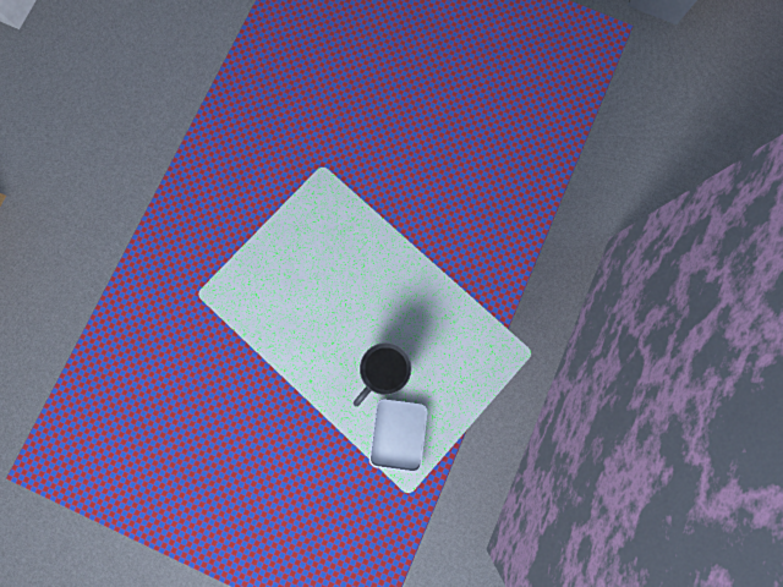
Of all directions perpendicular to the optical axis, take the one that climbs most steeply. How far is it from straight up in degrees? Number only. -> 82
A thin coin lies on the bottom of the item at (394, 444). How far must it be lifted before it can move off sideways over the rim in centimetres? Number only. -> 1.5
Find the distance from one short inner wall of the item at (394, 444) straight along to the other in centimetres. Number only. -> 9.5
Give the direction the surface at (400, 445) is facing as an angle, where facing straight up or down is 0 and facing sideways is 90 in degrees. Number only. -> 0
